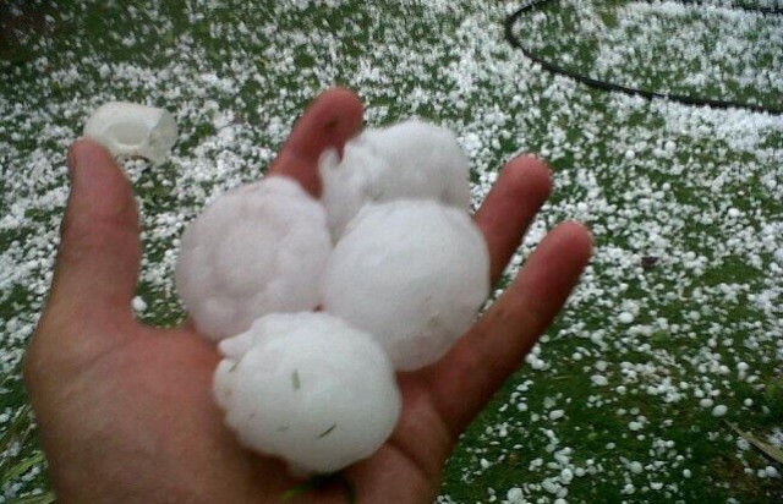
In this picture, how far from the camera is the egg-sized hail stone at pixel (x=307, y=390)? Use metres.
~0.339 m

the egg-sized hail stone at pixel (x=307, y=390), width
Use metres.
~0.044 m

